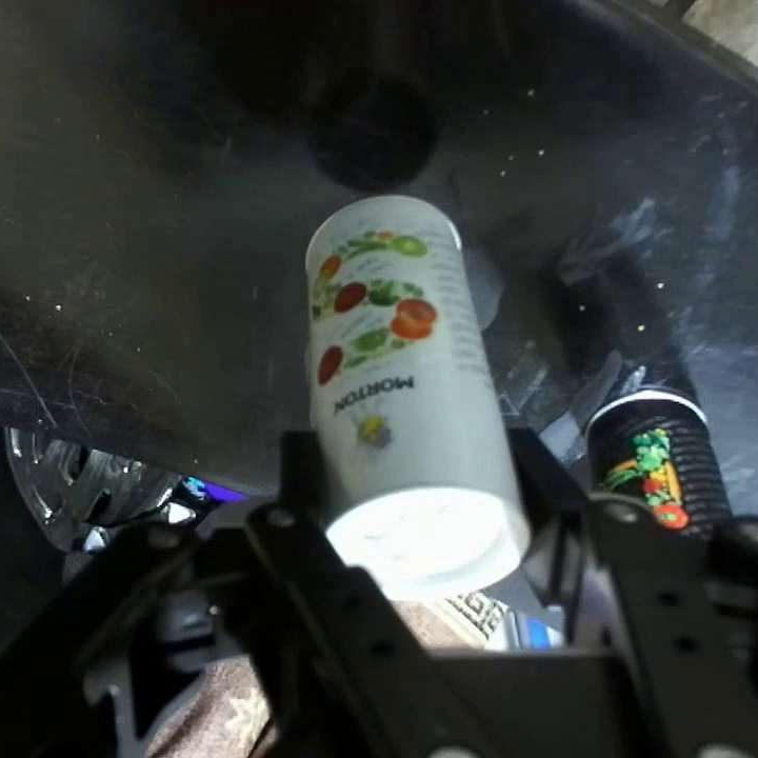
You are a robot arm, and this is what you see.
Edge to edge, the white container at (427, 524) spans 1.5 in.
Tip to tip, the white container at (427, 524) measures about 3.7 in.
